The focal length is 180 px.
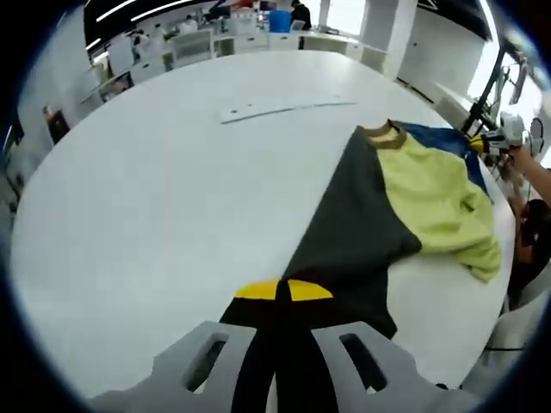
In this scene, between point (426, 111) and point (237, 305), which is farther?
point (426, 111)

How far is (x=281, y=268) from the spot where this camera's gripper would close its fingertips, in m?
0.034

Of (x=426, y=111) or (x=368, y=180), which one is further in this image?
(x=426, y=111)

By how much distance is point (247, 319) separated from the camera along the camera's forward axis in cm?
6.8

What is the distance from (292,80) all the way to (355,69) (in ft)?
1.265

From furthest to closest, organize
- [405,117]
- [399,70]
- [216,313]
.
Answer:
[399,70]
[405,117]
[216,313]

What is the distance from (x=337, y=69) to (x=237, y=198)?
61.1cm

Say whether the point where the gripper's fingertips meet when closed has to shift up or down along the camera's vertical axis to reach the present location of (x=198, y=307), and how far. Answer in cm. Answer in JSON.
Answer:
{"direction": "down", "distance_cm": 4.3}

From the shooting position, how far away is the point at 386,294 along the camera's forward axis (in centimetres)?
14.1

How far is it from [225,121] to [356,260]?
27.2 cm

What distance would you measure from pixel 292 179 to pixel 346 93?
0.323 meters

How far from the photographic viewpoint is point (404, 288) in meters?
0.146

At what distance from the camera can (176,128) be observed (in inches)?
10.24

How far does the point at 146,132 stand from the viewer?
0.846 feet

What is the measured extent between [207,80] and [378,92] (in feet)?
1.610

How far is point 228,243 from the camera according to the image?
0.544 feet

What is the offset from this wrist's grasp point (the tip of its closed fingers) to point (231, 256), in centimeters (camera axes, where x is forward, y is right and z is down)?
(3.5, -4.5, -0.1)

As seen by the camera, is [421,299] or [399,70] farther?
[399,70]

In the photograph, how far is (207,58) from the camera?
52.87 inches

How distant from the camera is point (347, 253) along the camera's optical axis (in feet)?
0.502

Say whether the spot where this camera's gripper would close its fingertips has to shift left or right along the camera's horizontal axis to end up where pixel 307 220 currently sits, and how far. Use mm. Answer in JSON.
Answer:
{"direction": "right", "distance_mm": 28}

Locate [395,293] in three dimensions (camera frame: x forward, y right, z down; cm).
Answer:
(14.4, 11.5, 9.3)

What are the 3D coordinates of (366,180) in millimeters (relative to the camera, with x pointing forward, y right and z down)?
(204, 101, -27)

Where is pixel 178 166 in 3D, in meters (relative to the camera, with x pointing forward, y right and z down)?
(0.214, -0.140, -0.049)

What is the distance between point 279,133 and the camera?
0.843 ft

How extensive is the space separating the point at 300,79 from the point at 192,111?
28.1cm

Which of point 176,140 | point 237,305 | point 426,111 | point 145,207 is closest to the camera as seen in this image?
point 237,305
